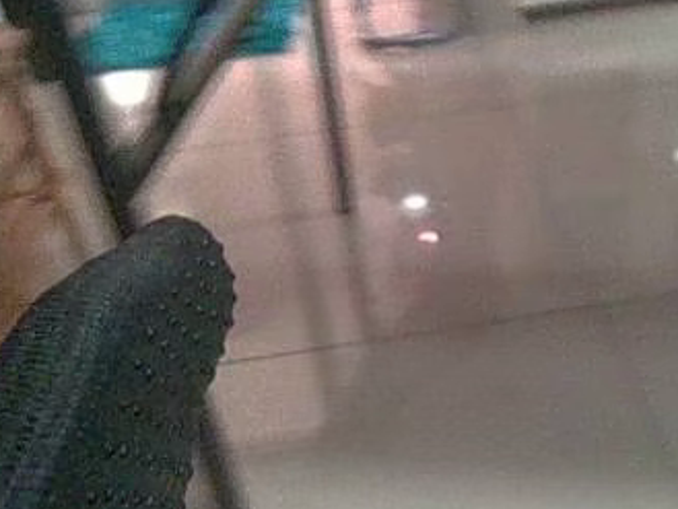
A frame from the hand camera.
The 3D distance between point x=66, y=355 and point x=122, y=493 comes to 1.3 centimetres.
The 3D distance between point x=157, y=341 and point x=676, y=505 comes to 90.9 centimetres.
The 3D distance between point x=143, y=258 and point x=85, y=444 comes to 2.4 centimetres.
